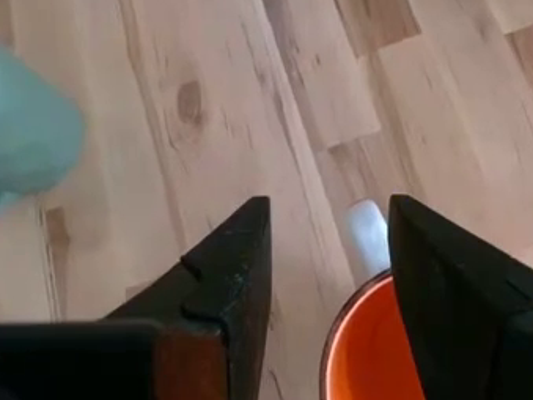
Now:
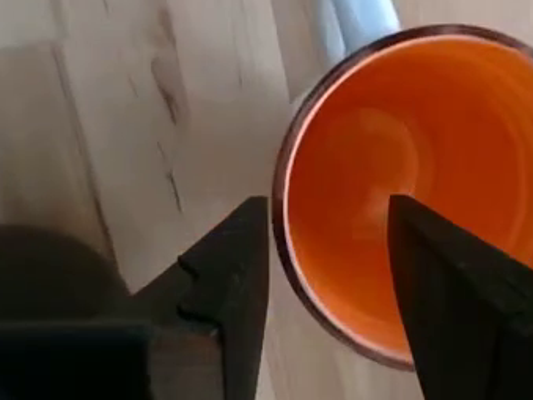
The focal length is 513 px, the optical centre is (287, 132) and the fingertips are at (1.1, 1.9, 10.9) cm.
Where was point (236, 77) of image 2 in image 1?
[314, 281]
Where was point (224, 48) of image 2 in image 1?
[302, 257]
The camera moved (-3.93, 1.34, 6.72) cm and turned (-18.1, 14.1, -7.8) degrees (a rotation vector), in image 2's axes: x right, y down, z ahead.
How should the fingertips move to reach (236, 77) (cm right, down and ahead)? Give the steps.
Same point in image 1: (314, 281)
Lens distortion: small
Without the rotation = (314, 281) rotated by (18.1, -14.1, 7.8) degrees = (178, 110)
Disparity in x = 178 - 236 = -58 px
Pixels from centre = 178 - 287 = -109 px
Depth = (focal length · move right - pixels from centre · move ahead) / disparity = (513 · (-3.93) - (-109) · 6.72) / (-58) = (-2016.09 - (-732.48)) / (-58) = -1283.61 / (-58) = 22.1 cm
Right of the camera = (x - centre x) · depth / focal length = (236 - 287) · 22.1 / 513 = -2.2 cm
Down from the camera = (y - centre y) · depth / focal length = (77 - 132) · 22.1 / 513 = -2.4 cm
From the fingertips = (right, down, depth) - fingertips = (-2.2, -2.4, 22.1) - (1.1, 1.9, 10.9) = (-3.3, -4.3, 11.2) cm
If I closed now, would that point be between the fingertips? no
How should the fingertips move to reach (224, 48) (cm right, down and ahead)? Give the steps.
Same point in image 1: (302, 257)
Lens distortion: small
Without the rotation = (302, 257) rotated by (18.1, -14.1, 7.8) degrees = (168, 85)
Disparity in x = 168 - 224 = -56 px
Pixels from centre = 168 - 287 = -119 px
Depth = (focal length · move right - pixels from centre · move ahead) / disparity = (513 · (-3.93) - (-119) · 6.72) / (-56) = (-2016.09 - (-799.68)) / (-56) = -1216.41 / (-56) = 21.7 cm
Right of the camera = (x - centre x) · depth / focal length = (224 - 287) · 21.7 / 513 = -2.7 cm
Down from the camera = (y - centre y) · depth / focal length = (48 - 132) · 21.7 / 513 = -3.6 cm
From the fingertips = (right, down, depth) - fingertips = (-2.7, -3.6, 21.7) - (1.1, 1.9, 10.9) = (-3.8, -5.5, 10.8) cm
If I closed now, would that point be between the fingertips? no
